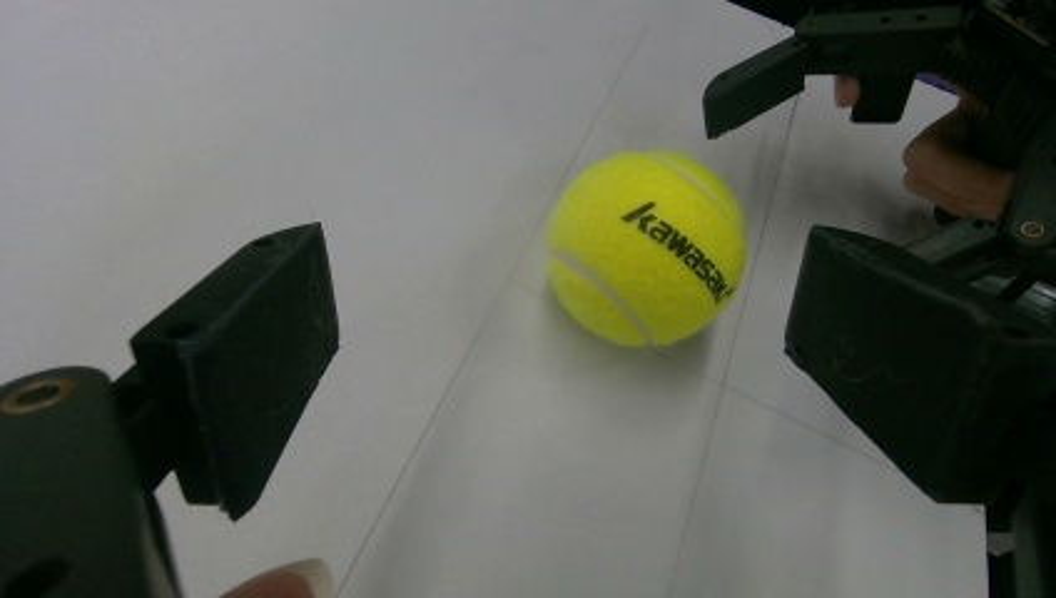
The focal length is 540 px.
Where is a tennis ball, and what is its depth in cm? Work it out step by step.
Pixel: (646, 225)
Edge pixels: (551, 249), (743, 249)
Apparent span = 743 - 551 = 192 px
Physical span ≈ 6.0 cm
Distance = focal length · physical span / apparent span = 540 · 6.0 / 192 = 16.9 cm
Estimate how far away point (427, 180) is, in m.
0.226
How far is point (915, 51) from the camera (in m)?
0.184
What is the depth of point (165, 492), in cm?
15.5
